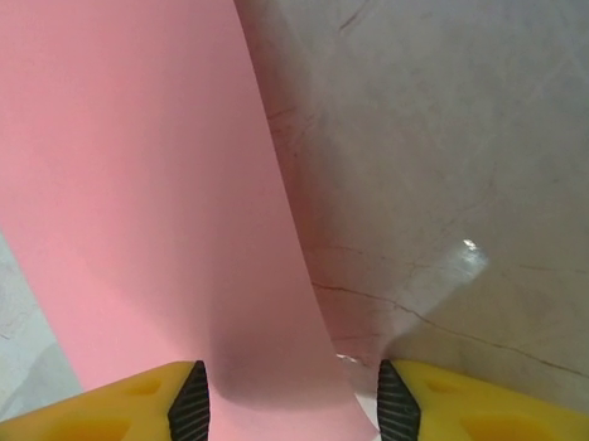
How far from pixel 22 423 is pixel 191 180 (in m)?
0.046

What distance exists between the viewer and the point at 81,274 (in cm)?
12.7

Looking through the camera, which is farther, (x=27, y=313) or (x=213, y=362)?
(x=27, y=313)

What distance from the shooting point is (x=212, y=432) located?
0.131 metres

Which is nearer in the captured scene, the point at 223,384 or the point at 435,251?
the point at 435,251

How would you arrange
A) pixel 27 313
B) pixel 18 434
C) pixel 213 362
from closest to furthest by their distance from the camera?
pixel 18 434 < pixel 213 362 < pixel 27 313

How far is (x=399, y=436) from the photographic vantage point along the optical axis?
80mm

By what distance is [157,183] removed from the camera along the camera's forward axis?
0.315 ft

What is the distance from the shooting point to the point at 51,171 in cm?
11.2

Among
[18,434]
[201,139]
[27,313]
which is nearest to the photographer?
[18,434]

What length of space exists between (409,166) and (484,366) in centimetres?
3.7

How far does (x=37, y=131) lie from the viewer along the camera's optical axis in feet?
0.351

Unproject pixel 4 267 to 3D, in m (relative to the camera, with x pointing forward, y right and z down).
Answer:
(0.151, -0.090, 0.015)

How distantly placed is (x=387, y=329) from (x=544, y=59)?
0.168 feet

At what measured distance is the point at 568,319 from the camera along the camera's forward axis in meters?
0.071

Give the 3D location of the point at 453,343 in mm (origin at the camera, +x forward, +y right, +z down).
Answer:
(83, 26, 20)

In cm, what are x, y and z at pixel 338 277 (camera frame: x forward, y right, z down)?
(8.8, 0.8, 1.0)

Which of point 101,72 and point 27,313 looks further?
point 27,313

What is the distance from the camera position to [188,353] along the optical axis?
11.7 centimetres

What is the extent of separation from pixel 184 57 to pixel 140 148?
0.023m

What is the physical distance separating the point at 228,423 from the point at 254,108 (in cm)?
8.2

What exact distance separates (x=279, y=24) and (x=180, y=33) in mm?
18

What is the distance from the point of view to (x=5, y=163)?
12.0 cm
